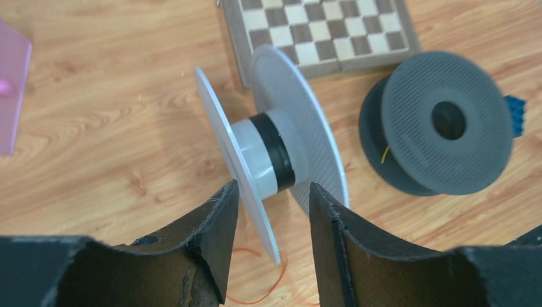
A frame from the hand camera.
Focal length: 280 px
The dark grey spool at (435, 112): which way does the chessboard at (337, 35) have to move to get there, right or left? right
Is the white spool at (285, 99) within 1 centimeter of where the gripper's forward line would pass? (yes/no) no
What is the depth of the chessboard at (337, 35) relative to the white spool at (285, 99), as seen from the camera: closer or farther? farther
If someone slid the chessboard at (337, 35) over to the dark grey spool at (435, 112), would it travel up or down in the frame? down
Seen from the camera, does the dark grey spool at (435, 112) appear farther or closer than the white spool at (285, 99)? farther
